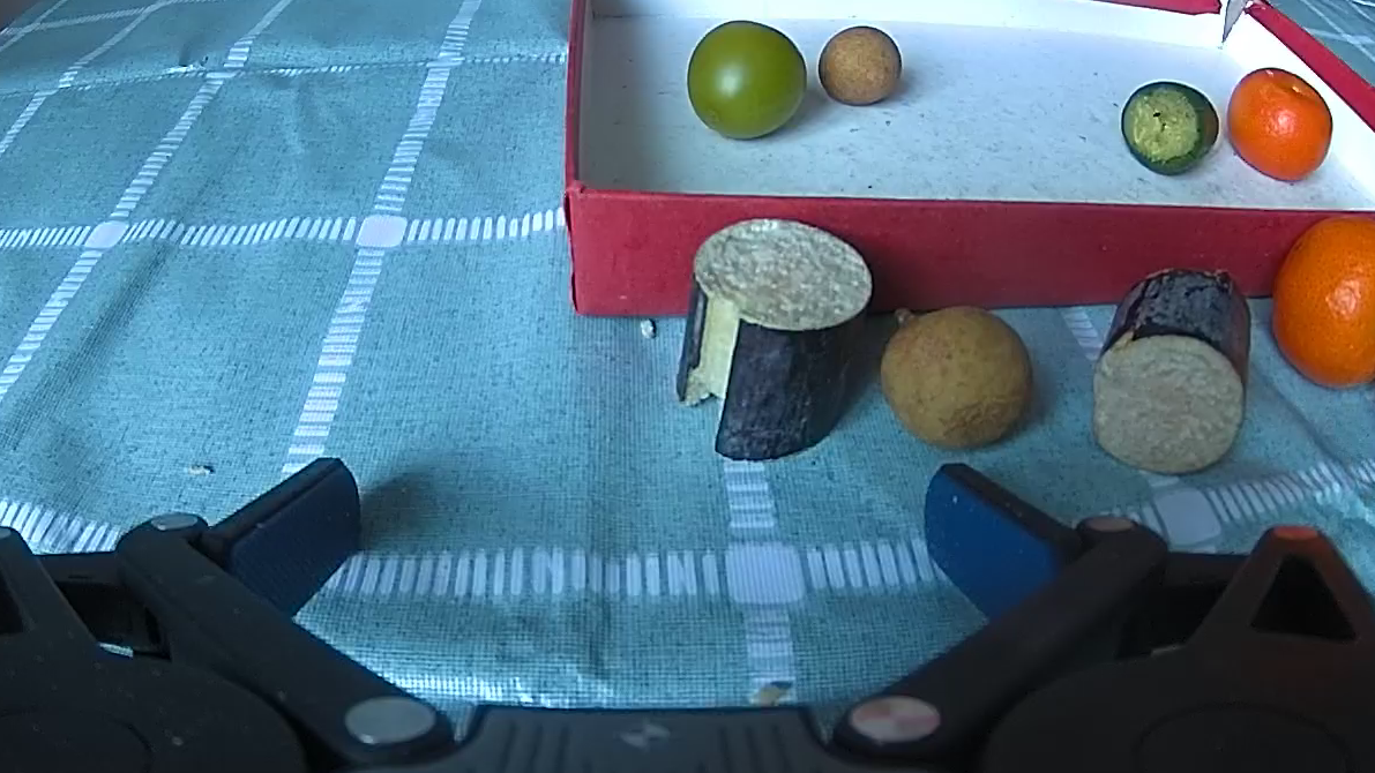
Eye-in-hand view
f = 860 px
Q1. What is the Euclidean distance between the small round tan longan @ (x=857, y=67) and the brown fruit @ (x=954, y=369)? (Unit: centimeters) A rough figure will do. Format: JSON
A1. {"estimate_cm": 13}

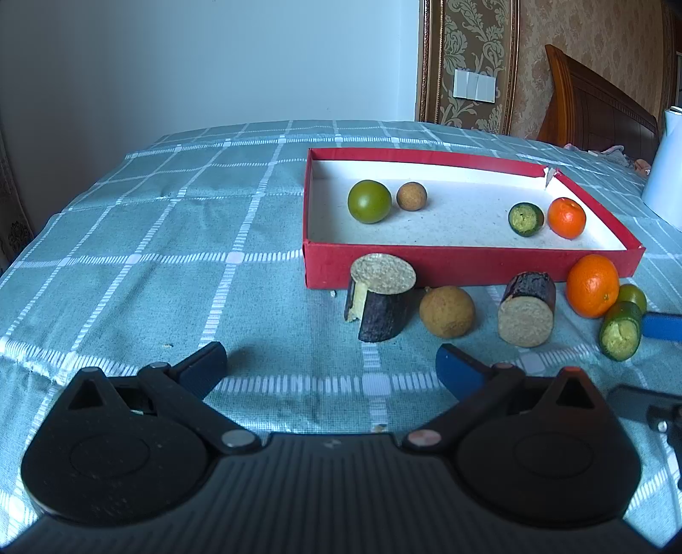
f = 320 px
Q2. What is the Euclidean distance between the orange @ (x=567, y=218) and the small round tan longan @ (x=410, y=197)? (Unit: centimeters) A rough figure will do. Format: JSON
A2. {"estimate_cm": 16}

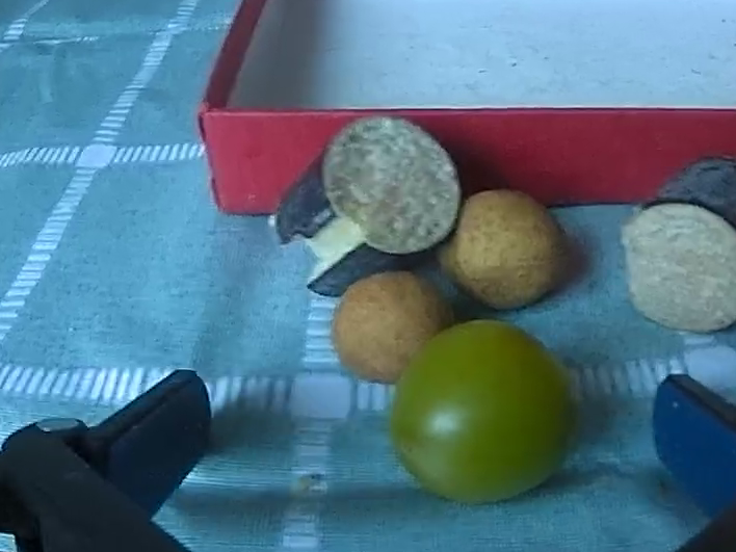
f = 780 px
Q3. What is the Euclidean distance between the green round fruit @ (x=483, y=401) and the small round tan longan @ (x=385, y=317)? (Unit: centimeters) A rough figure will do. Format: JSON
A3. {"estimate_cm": 4}

